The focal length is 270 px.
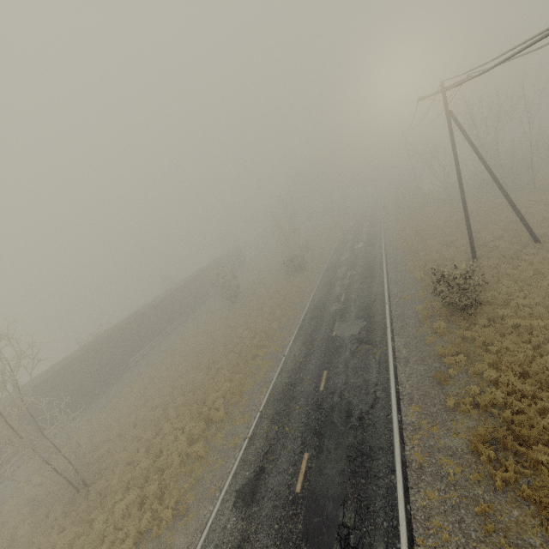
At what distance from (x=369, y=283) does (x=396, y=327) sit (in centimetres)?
770

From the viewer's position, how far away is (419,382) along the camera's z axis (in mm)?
12750

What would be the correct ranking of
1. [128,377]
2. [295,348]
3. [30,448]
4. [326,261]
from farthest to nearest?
[326,261]
[128,377]
[295,348]
[30,448]

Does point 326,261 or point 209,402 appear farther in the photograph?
point 326,261

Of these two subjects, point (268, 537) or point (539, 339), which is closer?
point (268, 537)

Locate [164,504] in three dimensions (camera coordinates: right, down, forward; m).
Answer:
(-4.95, 10.35, 12.34)

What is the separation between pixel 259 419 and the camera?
14.9 metres

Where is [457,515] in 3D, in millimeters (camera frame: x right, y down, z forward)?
(5296, 6958, 7938)

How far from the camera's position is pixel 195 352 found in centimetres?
2756

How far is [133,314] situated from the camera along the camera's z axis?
1307 inches

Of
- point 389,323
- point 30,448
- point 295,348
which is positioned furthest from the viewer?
point 295,348

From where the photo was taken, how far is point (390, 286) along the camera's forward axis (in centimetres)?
2250

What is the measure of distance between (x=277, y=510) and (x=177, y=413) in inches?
448

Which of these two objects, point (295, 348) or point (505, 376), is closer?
point (505, 376)

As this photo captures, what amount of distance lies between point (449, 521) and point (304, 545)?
438 centimetres

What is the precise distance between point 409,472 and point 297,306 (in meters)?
18.6

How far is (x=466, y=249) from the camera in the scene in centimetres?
2225

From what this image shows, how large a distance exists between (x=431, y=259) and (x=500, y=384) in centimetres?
1444

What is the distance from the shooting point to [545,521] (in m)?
6.89
